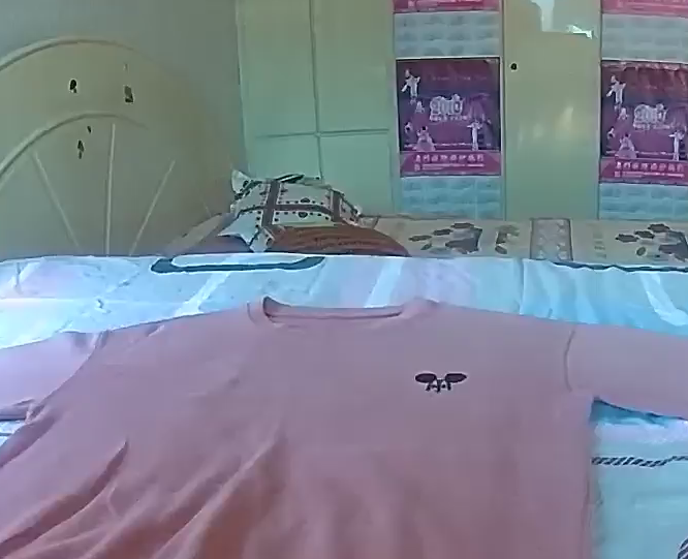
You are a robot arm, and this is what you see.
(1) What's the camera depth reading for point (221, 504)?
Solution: 1.7 feet
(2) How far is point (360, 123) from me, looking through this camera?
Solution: 9.8 feet
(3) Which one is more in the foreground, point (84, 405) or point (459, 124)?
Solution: Point (84, 405)
